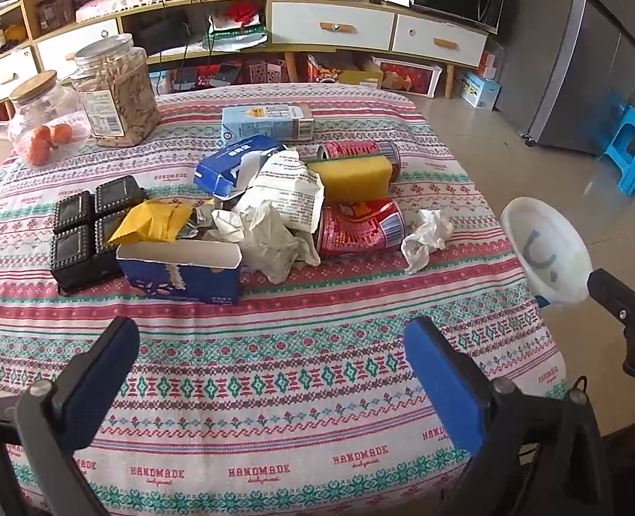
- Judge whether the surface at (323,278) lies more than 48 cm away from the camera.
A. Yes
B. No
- B.
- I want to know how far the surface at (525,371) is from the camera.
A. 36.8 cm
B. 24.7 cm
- B.
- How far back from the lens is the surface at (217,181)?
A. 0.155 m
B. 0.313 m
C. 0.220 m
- B.
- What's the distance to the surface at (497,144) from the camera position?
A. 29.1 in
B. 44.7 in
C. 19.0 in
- B.
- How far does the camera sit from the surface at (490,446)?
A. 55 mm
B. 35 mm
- A.
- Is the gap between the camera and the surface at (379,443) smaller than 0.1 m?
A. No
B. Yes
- A.
